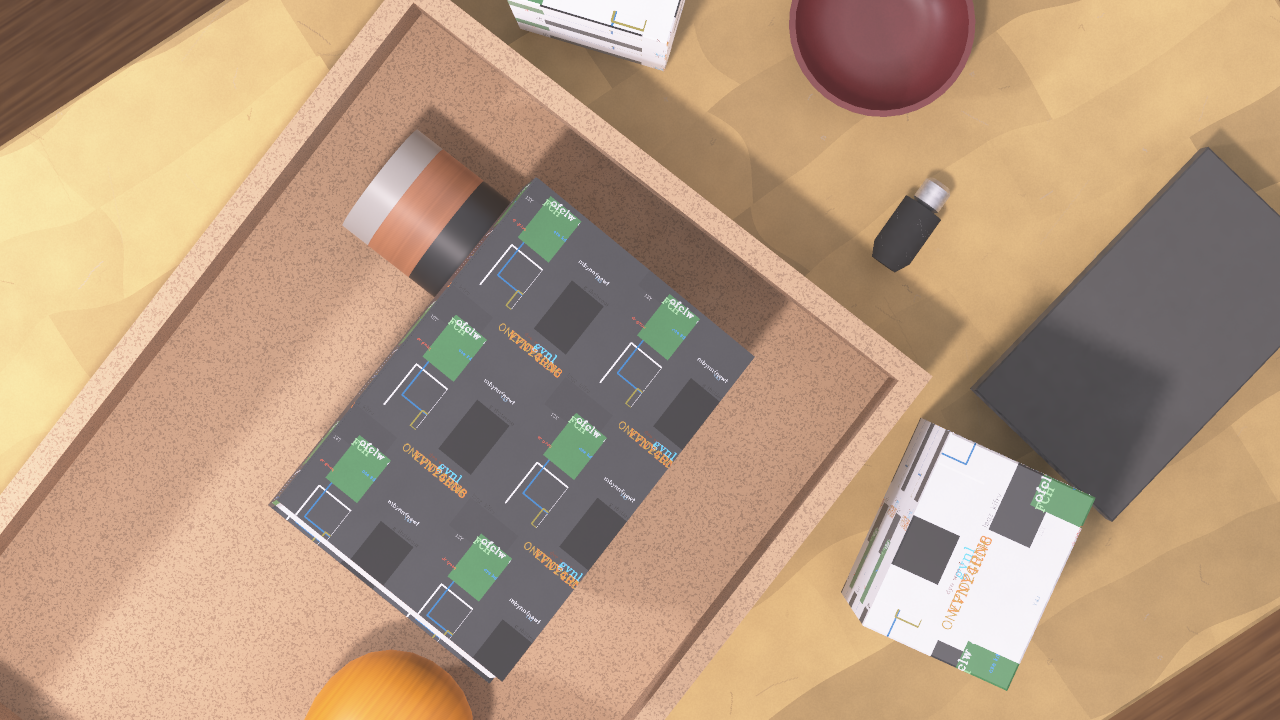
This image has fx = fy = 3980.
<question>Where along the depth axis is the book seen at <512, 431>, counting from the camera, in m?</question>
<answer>1.77 meters from the camera.</answer>
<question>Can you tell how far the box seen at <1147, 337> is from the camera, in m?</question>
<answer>1.85 meters.</answer>
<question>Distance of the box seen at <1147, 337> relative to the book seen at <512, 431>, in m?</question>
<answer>That's roughly 0.31 meters.</answer>
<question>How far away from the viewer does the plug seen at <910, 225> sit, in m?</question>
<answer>It's about 1.86 meters away.</answer>
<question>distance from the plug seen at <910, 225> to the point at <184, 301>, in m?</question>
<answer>0.34 meters or so.</answer>
